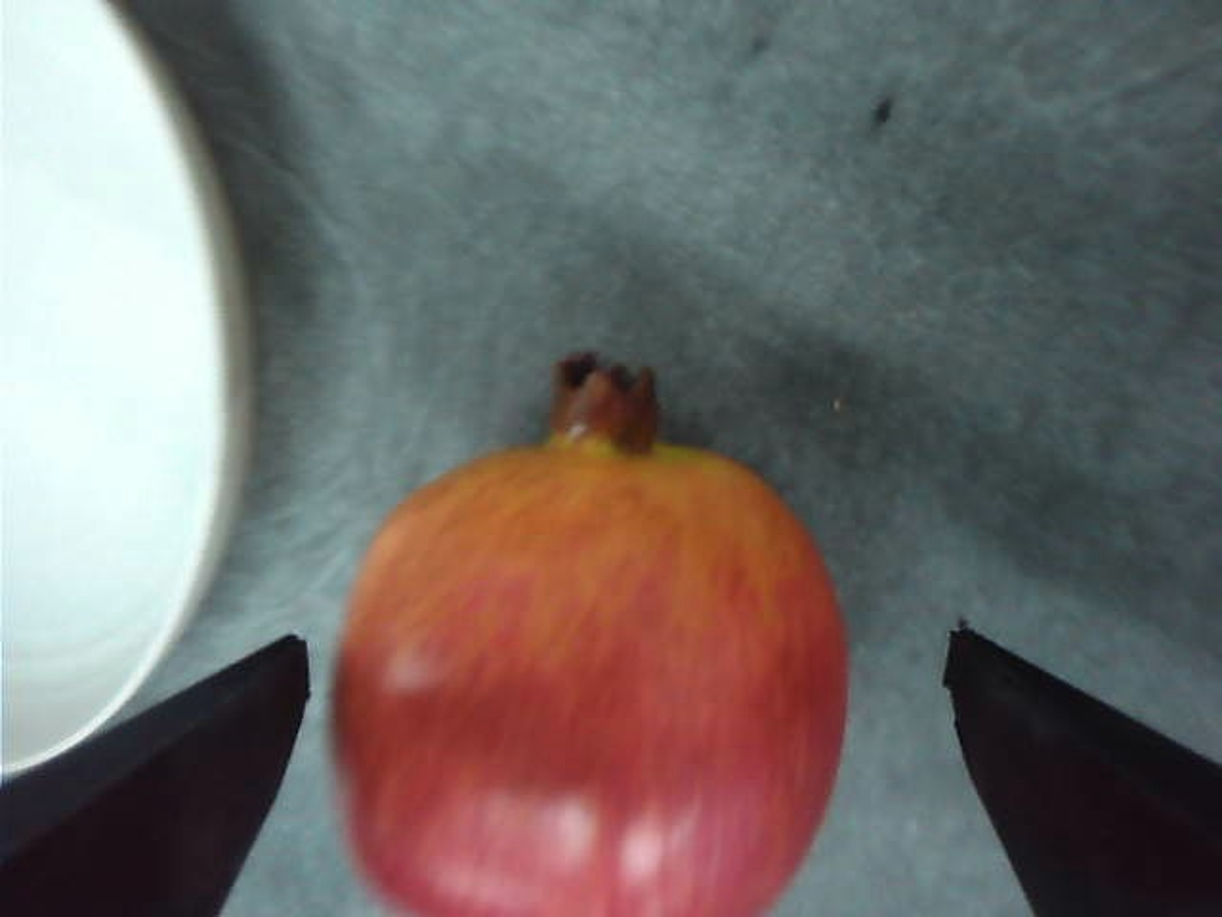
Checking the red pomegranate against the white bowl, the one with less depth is the red pomegranate.
